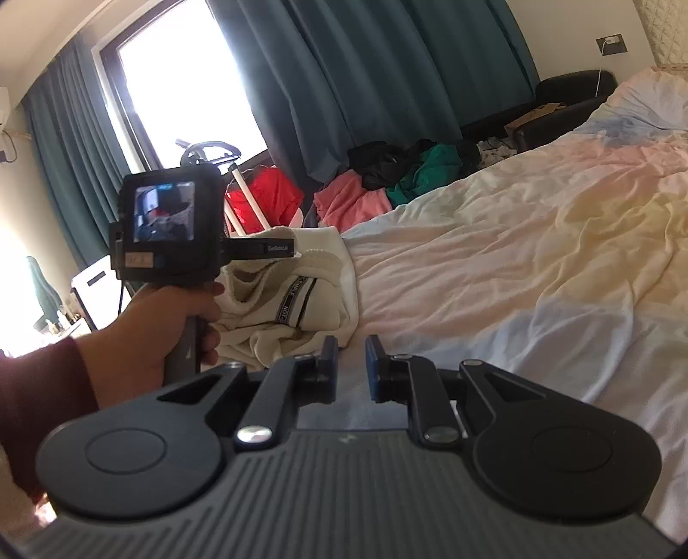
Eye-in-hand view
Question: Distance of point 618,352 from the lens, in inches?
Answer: Roughly 7 inches

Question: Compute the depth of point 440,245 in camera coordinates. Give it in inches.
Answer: Roughly 18 inches

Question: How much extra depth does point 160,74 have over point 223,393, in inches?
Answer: Roughly 54 inches

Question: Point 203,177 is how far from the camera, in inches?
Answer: Roughly 8 inches

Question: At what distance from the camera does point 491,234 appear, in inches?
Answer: Roughly 17 inches

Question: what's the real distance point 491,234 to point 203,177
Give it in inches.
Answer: Roughly 15 inches

